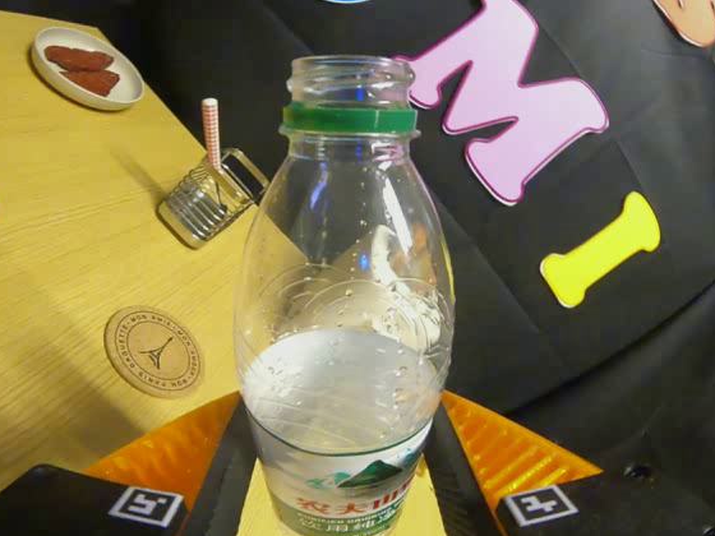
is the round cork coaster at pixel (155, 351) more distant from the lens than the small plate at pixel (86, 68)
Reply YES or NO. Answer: NO
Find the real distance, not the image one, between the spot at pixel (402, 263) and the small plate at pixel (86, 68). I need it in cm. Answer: Around 69 centimeters.
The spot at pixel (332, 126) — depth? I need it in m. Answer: Close to 0.09 meters.
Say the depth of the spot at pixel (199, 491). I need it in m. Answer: Around 0.08 meters.
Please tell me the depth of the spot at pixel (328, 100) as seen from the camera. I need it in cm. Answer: It's about 9 centimeters away.
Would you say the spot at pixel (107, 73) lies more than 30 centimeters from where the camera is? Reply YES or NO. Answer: YES
